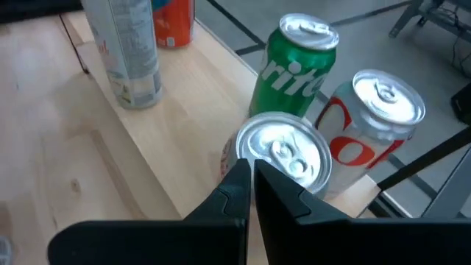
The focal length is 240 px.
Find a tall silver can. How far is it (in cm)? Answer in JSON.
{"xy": [118, 18], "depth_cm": 19.9}
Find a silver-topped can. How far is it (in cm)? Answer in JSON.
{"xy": [277, 138], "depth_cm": 13.2}
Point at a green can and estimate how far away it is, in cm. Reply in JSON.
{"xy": [298, 61], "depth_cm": 20.5}
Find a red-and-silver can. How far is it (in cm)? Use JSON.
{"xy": [373, 111], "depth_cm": 16.1}
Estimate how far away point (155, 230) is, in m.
0.034
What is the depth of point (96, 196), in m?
0.266
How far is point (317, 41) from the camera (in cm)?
20.1
